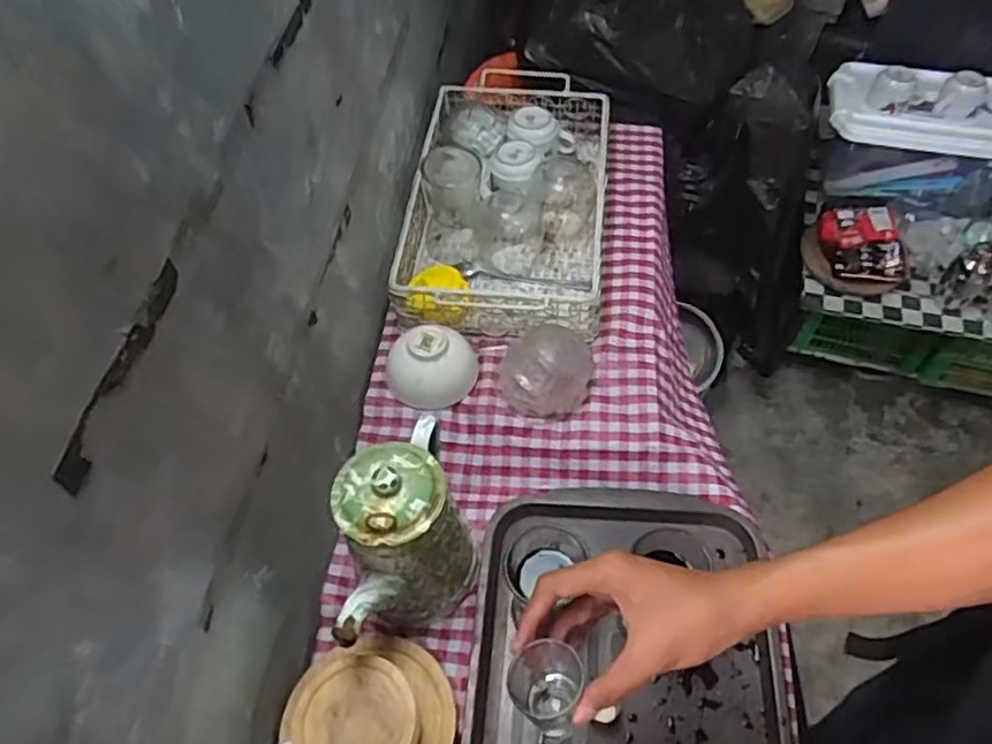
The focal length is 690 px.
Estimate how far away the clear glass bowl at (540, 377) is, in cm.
82.9
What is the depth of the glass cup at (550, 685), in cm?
44.9
